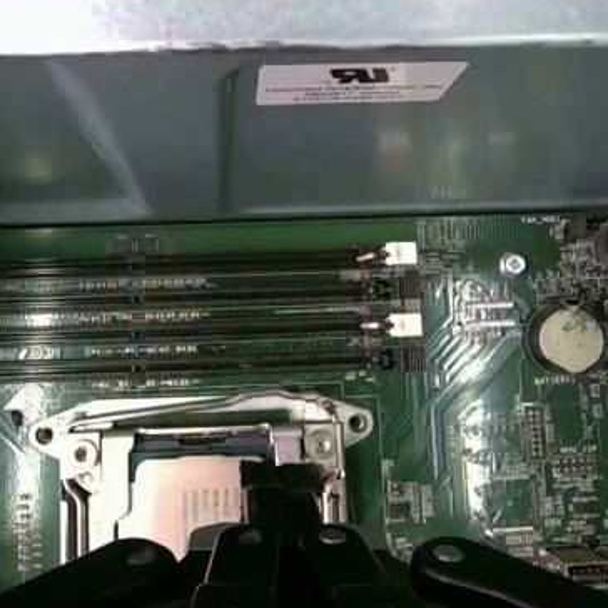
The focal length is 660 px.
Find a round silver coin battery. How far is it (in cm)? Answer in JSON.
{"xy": [565, 338], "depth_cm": 19.9}
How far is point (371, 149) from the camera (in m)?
0.14
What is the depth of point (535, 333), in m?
0.20
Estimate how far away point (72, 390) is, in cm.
19.9
